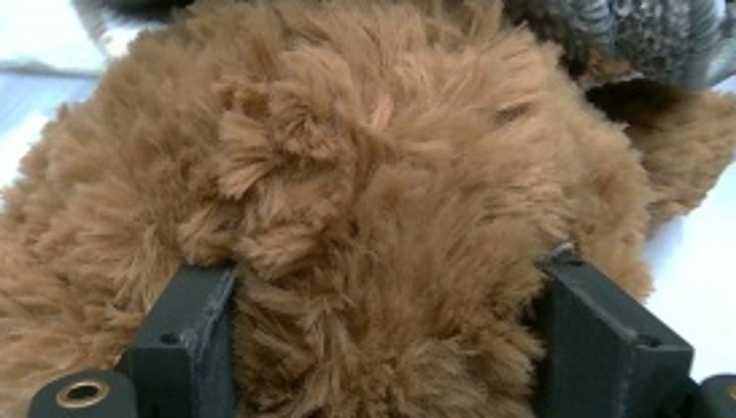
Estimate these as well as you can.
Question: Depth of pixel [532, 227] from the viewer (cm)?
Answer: 9.0 cm

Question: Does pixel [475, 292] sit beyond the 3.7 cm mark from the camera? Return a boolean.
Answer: true

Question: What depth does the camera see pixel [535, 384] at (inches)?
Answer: 3.5 in

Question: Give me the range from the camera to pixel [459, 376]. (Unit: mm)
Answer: 86 mm

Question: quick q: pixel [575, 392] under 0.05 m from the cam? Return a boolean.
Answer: false

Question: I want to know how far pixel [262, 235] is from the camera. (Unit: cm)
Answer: 8.7 cm

